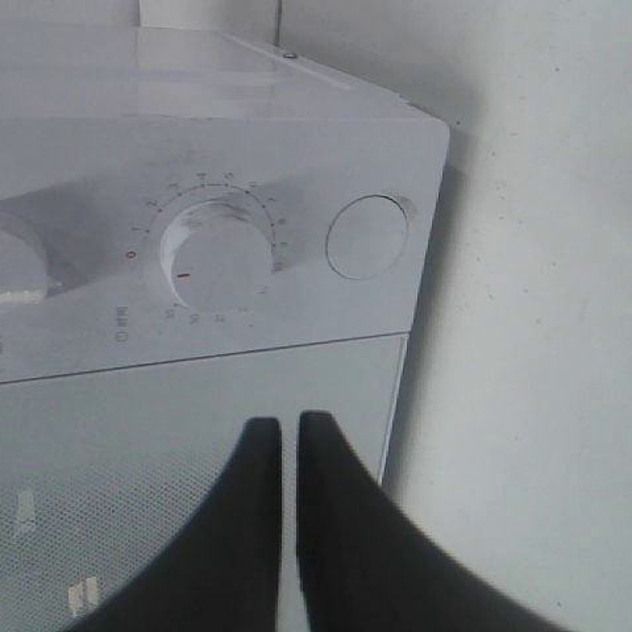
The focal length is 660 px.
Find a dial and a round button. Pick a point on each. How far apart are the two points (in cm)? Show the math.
Dial: pixel (215, 249), depth: about 21.9 cm
Round button: pixel (368, 236), depth: about 25.4 cm
Difference across the image: about 5.6 cm
Depth difference = 25.4 - 21.9 = 3.5 cm
Distance = sqrt(difference across the image^2 + depth difference^2) = sqrt(5.6^2 + 3.5^2) = 6.6 cm
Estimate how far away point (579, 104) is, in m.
0.21
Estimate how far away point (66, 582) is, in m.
0.28
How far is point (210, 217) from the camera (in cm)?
21.8
